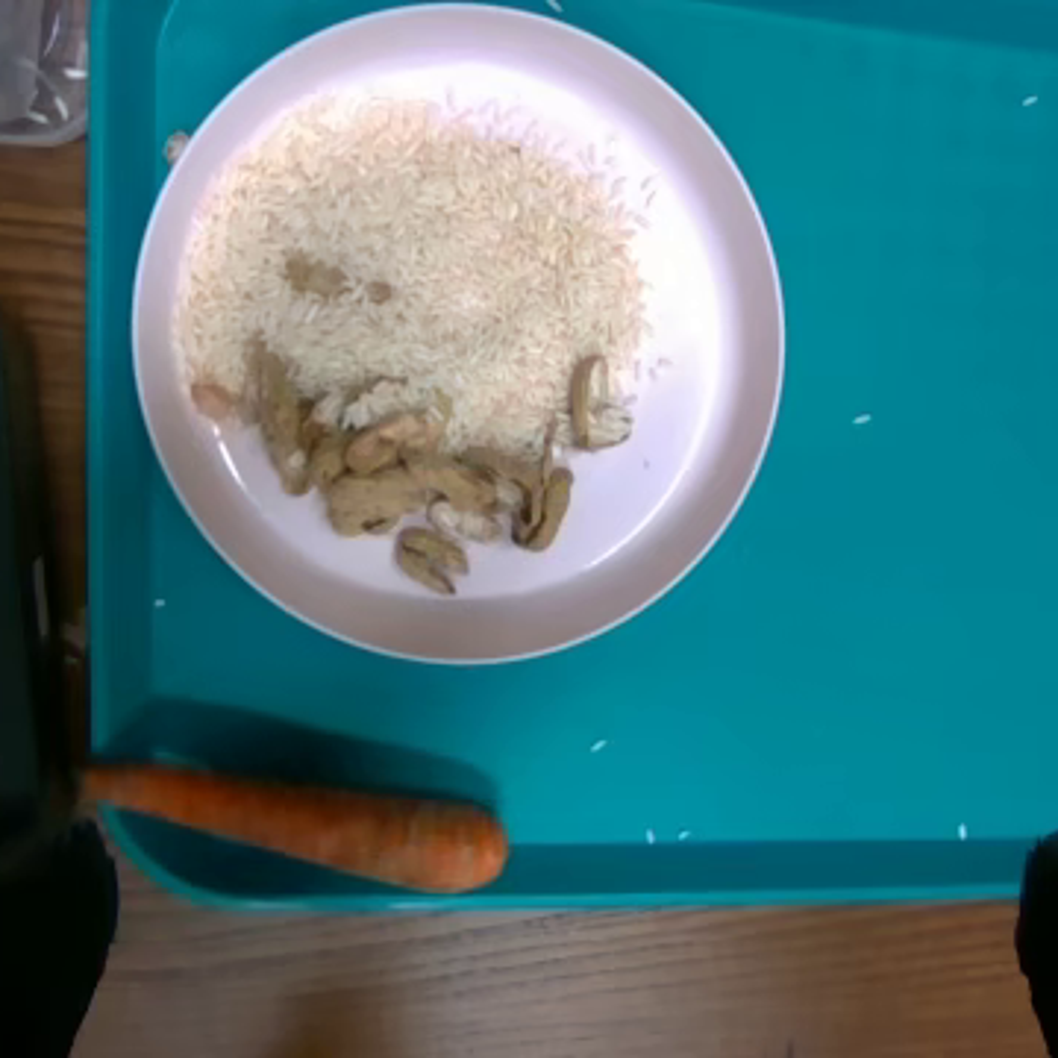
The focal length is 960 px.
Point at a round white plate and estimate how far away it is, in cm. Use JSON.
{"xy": [492, 60], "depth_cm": 26.9}
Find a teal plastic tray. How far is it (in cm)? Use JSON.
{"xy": [812, 739], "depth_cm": 33.1}
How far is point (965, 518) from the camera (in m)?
0.326
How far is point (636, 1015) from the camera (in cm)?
34.2
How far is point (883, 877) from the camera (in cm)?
33.4
